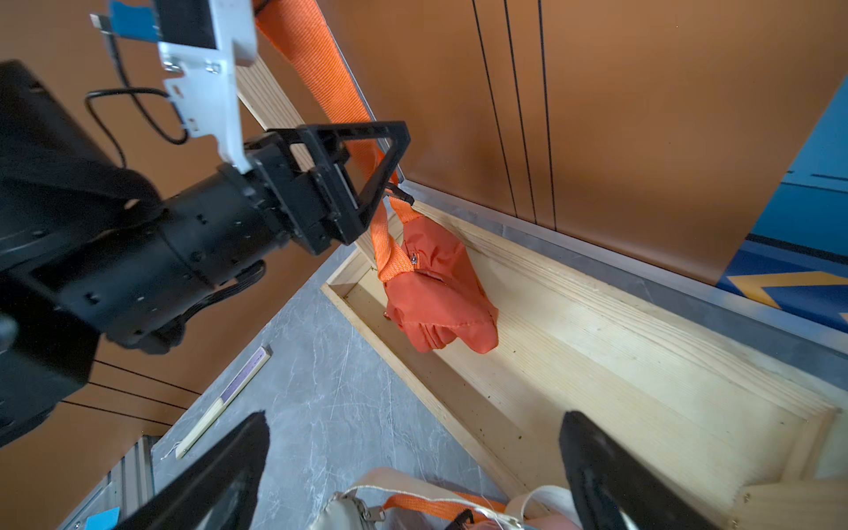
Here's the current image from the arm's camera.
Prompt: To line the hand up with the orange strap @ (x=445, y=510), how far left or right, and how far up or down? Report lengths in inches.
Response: 1.3 right, 11.3 down

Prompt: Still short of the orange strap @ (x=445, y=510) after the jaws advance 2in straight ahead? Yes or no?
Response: Yes

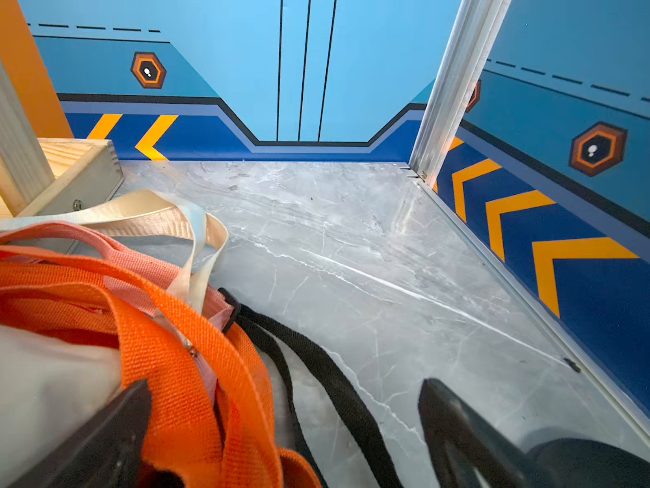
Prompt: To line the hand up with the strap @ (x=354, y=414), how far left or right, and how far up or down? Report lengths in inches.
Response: 1.7 right, 3.2 down

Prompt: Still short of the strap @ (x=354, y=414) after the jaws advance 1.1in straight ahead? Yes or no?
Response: Yes

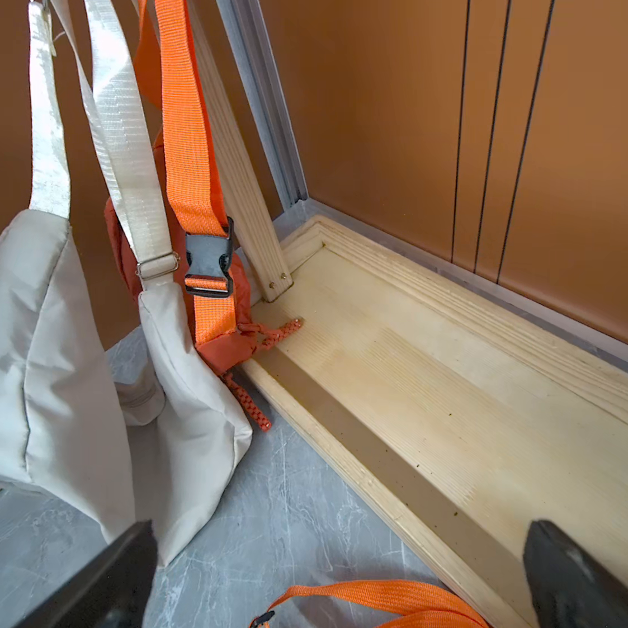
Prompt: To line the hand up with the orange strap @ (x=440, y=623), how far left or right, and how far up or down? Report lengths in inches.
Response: 3.0 right, 9.5 down

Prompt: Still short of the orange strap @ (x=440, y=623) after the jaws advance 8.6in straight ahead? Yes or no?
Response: No

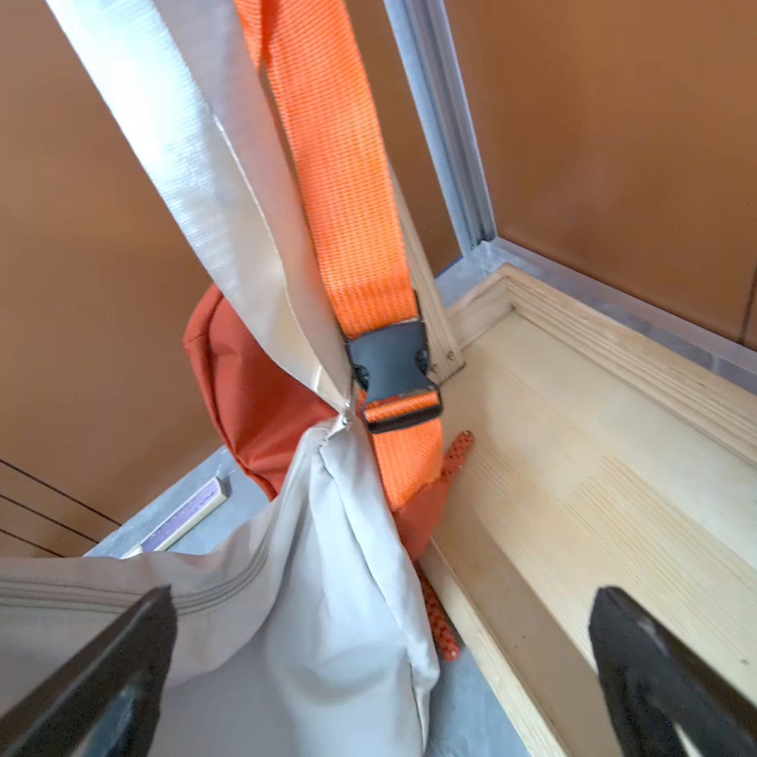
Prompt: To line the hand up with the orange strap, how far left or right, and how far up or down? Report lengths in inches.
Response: 1.3 left, 4.8 up

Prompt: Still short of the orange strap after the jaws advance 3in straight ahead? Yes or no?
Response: Yes

